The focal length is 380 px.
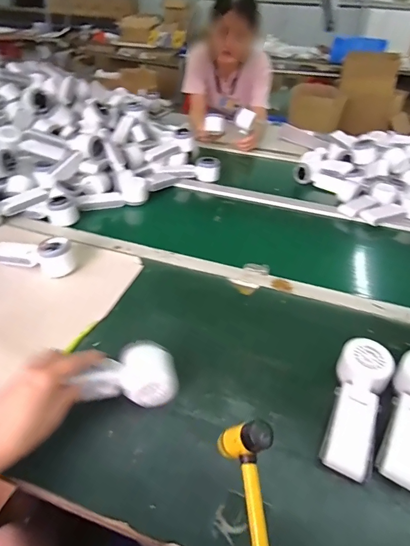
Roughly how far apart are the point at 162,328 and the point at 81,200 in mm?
416

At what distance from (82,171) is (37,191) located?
0.122 meters

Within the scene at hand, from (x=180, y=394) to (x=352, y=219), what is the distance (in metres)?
0.639

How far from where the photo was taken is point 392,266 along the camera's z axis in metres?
1.257

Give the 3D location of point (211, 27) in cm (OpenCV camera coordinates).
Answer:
(2.5, -94.4, 139.9)

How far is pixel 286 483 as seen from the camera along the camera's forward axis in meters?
0.431

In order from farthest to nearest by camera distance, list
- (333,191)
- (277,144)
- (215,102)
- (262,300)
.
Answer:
(215,102), (277,144), (333,191), (262,300)

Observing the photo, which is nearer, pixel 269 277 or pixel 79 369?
pixel 79 369

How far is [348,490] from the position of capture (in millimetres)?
435

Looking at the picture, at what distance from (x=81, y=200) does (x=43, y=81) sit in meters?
0.487

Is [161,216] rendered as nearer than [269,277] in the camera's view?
No

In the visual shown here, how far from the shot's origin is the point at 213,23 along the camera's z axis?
1.370 metres

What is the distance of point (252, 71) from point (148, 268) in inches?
47.91

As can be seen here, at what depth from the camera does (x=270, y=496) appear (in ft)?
1.382

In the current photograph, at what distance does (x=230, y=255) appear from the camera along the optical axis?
103.2 centimetres

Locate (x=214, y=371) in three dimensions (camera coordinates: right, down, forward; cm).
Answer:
(1.3, 14.0, 57.3)

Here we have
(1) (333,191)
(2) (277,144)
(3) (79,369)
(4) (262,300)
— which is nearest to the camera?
(3) (79,369)

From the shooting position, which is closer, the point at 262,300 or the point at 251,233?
the point at 262,300

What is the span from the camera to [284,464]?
444 millimetres

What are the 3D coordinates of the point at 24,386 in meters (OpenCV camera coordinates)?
(-0.180, 0.112, 0.387)

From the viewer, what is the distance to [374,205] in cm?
96.8

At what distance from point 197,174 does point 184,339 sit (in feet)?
1.906

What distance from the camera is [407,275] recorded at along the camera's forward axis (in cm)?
124.9
